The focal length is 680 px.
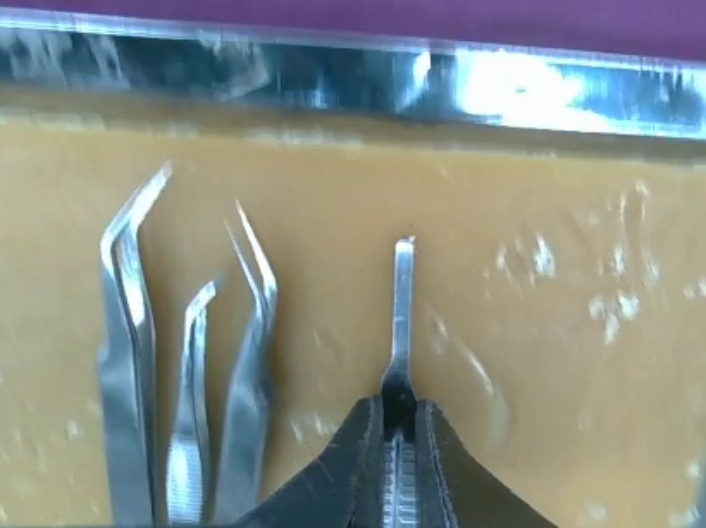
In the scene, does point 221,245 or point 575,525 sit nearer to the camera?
point 221,245

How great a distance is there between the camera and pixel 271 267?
0.14m

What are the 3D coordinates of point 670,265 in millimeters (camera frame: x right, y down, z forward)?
(68, 0, 140)

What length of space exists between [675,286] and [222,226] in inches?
3.77

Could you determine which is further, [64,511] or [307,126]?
[64,511]

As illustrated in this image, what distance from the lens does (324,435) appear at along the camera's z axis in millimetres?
150

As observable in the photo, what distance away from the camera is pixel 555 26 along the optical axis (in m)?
0.13

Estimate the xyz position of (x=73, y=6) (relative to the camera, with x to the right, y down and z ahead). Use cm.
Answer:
(-5.1, -4.7, 13.3)

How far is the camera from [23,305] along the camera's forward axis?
14.3 centimetres

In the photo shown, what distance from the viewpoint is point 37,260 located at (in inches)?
5.51

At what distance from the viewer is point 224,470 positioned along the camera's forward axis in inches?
5.91

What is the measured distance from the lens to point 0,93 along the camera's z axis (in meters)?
0.13

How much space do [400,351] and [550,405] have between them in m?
0.04

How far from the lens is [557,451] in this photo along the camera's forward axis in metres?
0.15

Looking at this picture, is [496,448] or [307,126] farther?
[496,448]

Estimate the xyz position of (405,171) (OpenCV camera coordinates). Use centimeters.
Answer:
(1.0, -1.8, 13.3)

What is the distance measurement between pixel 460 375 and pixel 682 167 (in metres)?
0.06

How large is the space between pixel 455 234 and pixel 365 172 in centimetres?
2.2

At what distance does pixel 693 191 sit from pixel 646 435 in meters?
0.06

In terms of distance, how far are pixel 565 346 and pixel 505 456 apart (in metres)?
0.03

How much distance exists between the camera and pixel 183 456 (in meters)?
0.15
